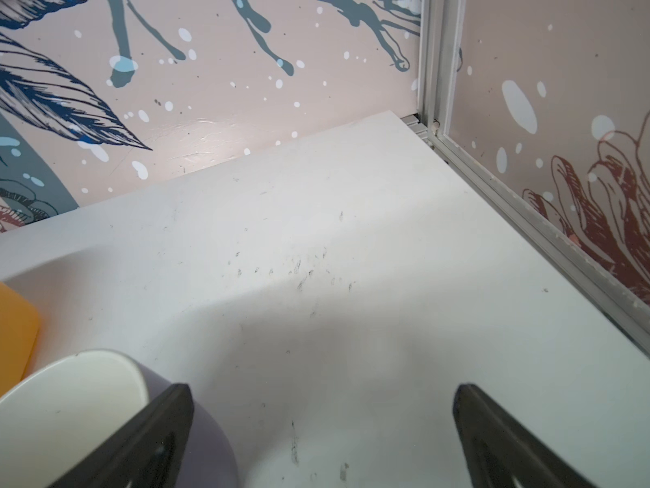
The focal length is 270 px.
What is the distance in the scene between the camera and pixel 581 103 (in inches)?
9.77

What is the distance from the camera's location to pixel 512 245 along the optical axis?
237 mm

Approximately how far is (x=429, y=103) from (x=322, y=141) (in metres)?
0.181

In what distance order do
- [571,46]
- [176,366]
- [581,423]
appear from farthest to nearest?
[571,46], [176,366], [581,423]

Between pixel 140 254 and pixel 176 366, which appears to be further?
pixel 140 254

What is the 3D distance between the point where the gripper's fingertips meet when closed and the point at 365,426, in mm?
97

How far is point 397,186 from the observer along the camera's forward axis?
31.2 cm

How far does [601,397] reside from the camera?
0.160 m

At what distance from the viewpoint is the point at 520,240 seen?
23.9cm

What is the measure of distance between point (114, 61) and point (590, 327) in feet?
1.777

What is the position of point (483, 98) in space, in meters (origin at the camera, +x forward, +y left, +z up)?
(0.357, -0.206, 0.177)

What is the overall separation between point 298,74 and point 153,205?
272 millimetres

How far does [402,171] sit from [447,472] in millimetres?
267

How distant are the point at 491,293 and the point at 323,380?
140 mm

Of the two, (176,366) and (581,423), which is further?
(176,366)

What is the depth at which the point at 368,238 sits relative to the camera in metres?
0.269

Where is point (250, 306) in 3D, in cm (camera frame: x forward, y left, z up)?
(24.2, 6.6, -5.2)

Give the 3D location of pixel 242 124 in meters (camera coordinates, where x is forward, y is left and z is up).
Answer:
(0.418, 0.127, 0.171)

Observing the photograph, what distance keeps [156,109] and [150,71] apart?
0.146 ft

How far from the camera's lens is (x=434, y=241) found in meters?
0.253

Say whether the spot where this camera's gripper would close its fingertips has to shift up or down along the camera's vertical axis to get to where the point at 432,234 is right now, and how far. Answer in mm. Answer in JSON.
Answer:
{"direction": "up", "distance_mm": 58}

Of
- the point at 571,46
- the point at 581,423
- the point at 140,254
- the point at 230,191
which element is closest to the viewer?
the point at 581,423

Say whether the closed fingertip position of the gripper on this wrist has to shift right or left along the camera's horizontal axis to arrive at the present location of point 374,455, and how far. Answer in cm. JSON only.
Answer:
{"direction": "right", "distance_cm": 2.9}

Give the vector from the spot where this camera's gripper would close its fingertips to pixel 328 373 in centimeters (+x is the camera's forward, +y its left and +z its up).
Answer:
(9.9, -0.3, -3.6)

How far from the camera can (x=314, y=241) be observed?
28.0cm

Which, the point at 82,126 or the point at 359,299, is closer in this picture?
the point at 359,299

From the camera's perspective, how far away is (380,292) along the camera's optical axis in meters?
0.229
